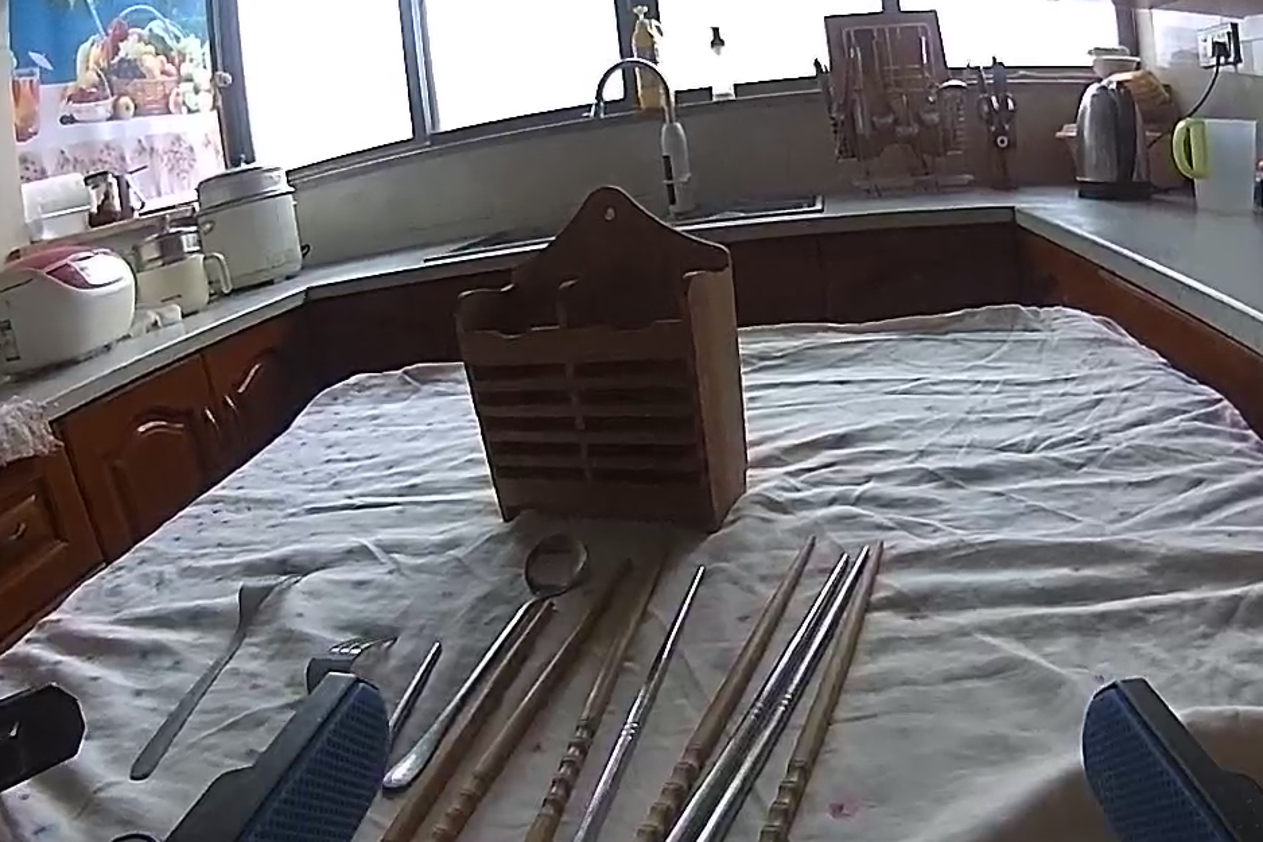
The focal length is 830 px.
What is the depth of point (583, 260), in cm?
48.7
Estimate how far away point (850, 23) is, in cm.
171.1
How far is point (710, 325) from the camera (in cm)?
43.7
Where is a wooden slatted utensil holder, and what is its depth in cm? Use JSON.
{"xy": [613, 406], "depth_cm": 44.4}
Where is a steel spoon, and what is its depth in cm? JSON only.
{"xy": [555, 565], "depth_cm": 41.6}
